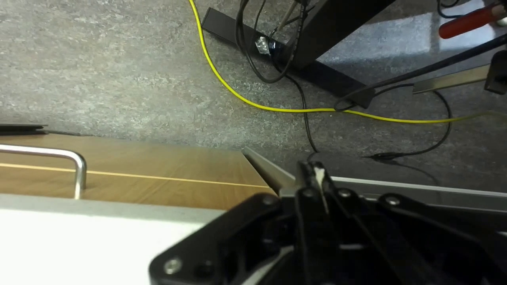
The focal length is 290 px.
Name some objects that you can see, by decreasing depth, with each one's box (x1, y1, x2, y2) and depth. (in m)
- black cable: [365, 84, 452, 160]; 1.029 m
- black cable: [235, 0, 306, 84]; 0.932 m
- black metal stand: [202, 0, 394, 108]; 0.549 m
- red handled tool: [439, 4, 507, 39]; 0.346 m
- wooden drawer cabinet: [0, 135, 274, 209]; 0.337 m

